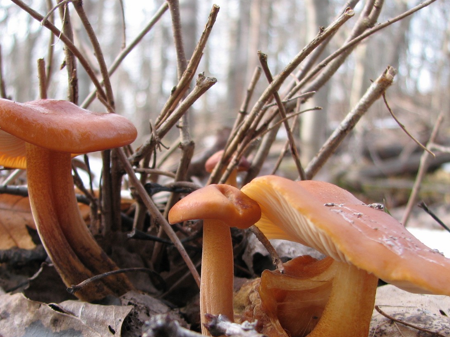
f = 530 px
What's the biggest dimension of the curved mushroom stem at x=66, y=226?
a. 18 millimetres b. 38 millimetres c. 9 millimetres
b.

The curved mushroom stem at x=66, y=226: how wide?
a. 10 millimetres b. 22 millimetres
a.

